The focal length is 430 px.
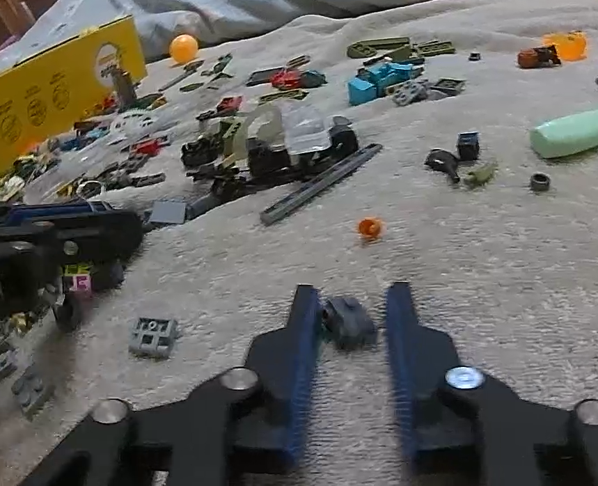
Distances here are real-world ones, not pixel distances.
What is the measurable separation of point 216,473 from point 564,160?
6.40 inches

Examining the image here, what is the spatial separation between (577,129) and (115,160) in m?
0.26

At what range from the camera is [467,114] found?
0.20m

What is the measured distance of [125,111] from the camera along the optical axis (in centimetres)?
39.4

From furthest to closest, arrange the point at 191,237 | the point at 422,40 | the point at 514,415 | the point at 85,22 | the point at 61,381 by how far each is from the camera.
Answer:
the point at 85,22
the point at 422,40
the point at 191,237
the point at 61,381
the point at 514,415

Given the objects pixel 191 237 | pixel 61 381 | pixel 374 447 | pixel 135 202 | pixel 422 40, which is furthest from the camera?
pixel 422 40

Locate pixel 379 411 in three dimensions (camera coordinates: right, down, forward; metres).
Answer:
(0.019, 0.042, 0.099)

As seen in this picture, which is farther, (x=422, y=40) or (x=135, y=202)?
(x=422, y=40)

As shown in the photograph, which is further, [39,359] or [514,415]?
[39,359]

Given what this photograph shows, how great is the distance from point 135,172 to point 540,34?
342mm

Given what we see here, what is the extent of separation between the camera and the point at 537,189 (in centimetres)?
13.7

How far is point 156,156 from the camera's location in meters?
0.26

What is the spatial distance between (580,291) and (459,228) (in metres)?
0.05

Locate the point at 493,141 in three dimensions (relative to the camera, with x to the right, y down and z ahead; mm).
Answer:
(85, -43, 170)

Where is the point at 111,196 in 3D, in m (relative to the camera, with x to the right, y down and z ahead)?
(-0.100, -0.022, 0.211)

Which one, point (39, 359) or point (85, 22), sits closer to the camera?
point (39, 359)

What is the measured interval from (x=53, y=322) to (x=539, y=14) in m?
0.47

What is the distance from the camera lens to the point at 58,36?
2.516 feet

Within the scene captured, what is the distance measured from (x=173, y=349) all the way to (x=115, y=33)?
1.600ft

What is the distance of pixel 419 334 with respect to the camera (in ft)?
0.31

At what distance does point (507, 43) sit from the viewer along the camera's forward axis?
0.925 feet

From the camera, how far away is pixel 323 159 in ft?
0.61

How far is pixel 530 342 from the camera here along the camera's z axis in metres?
0.10
